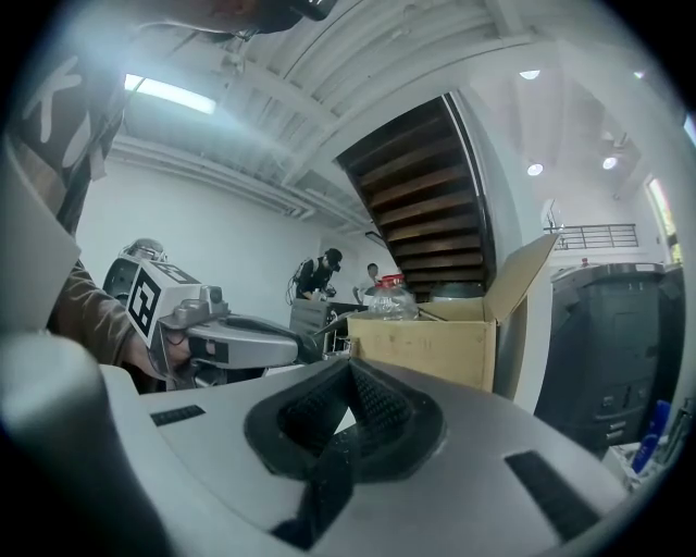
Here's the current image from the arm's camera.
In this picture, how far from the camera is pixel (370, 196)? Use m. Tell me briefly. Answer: It's roughly 2.04 m from the lens.
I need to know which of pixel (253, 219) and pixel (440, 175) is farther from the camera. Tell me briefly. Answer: Farther: pixel (253, 219)
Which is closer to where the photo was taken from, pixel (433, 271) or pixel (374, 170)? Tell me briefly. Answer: Looks like pixel (374, 170).
